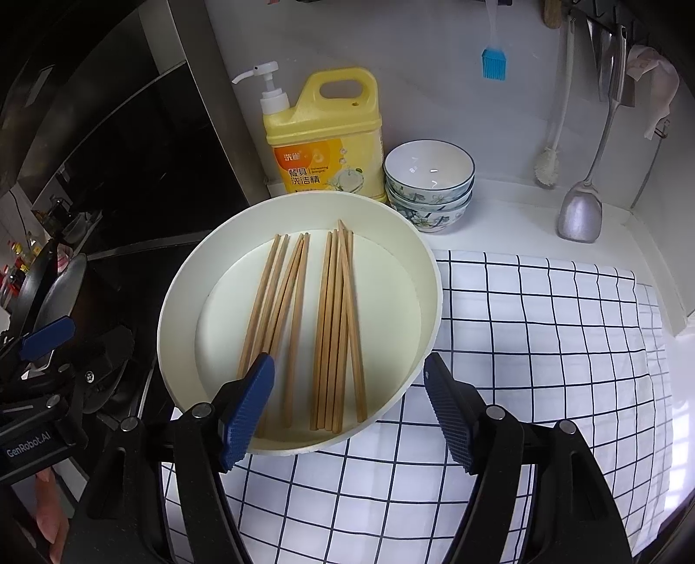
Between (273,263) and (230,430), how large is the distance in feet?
0.911

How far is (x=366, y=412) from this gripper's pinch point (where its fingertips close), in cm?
11.3

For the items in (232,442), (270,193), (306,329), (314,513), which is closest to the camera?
(232,442)

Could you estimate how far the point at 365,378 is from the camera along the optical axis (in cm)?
23.7

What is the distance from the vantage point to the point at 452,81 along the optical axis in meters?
0.246

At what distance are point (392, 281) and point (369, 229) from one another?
0.072 meters

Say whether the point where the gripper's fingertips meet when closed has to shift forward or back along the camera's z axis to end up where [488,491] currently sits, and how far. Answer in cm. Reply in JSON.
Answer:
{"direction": "back", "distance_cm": 8.5}

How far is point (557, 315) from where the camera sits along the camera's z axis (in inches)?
10.15

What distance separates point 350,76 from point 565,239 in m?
0.395

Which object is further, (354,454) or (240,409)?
(354,454)

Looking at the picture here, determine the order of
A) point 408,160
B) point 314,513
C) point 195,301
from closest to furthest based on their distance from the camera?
point 314,513
point 195,301
point 408,160

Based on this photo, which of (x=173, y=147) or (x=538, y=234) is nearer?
(x=173, y=147)

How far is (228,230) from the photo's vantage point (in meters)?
0.311

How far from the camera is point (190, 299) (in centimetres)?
28.8

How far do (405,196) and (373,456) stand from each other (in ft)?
0.930

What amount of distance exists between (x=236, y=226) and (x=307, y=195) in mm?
100

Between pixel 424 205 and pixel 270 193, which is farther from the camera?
pixel 270 193

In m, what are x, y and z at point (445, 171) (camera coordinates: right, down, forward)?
(0.127, -0.165, 0.310)

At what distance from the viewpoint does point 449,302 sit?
293mm

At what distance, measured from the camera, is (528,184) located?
344 millimetres

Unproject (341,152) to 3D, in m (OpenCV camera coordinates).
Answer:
(-0.009, -0.169, 0.281)

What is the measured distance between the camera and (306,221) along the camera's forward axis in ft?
1.110

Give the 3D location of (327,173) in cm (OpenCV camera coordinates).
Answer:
(-2.7, -15.2, 30.7)

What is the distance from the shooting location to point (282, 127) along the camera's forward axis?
25.4 centimetres

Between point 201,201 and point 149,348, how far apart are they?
24.5 centimetres

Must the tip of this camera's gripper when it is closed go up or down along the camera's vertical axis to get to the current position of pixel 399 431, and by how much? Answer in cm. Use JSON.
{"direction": "down", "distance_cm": 9.0}

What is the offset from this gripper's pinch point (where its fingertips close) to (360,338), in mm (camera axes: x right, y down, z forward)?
(10, 5, 130)
